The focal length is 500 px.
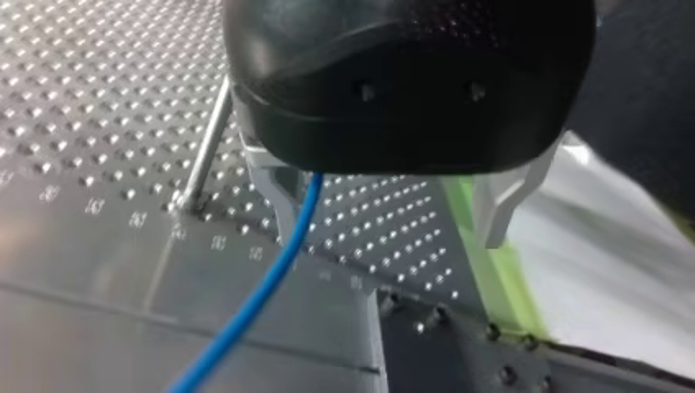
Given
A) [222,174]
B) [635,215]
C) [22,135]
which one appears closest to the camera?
[22,135]

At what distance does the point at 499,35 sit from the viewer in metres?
0.07

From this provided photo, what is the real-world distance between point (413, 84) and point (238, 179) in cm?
23.8

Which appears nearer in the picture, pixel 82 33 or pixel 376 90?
pixel 376 90

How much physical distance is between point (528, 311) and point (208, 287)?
22.0 centimetres

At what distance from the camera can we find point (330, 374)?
22.9 centimetres

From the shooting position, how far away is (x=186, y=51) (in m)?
0.39

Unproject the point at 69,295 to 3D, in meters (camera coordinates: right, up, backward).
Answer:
(-0.113, -0.033, -0.199)

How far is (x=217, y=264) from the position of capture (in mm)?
246

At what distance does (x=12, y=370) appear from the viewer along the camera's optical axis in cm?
16.9

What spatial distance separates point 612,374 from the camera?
1.113 ft

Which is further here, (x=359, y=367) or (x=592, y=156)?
(x=592, y=156)

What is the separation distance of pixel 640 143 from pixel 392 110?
790mm

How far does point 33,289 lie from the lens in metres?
0.19

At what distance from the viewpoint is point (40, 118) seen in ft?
0.87

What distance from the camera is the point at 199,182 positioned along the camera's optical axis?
260 millimetres

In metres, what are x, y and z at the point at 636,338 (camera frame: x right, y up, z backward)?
(0.220, -0.098, -0.389)

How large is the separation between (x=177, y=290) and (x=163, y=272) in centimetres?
1.2

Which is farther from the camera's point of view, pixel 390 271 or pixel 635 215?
pixel 635 215

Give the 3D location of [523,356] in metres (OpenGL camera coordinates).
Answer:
(0.103, -0.088, -0.303)

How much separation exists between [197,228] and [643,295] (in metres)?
0.40

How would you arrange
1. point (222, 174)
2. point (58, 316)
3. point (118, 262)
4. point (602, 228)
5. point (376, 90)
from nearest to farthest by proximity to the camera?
point (376, 90) → point (58, 316) → point (118, 262) → point (222, 174) → point (602, 228)

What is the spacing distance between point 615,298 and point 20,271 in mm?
422
